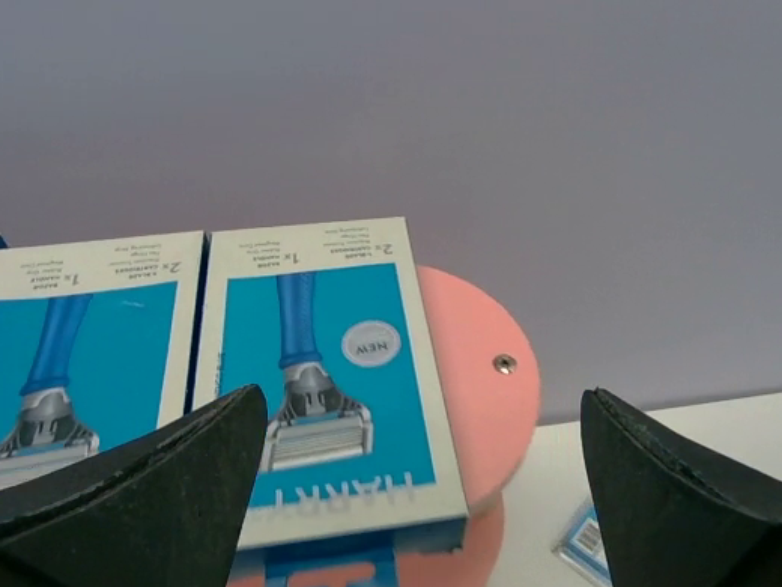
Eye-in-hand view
1. From the tips of the fingers, how far forward along the approach axis is the box at 313,307?
Approx. 11 cm.
2. Is the target, the box at 313,307, left or right of where the fingers are?
Left.
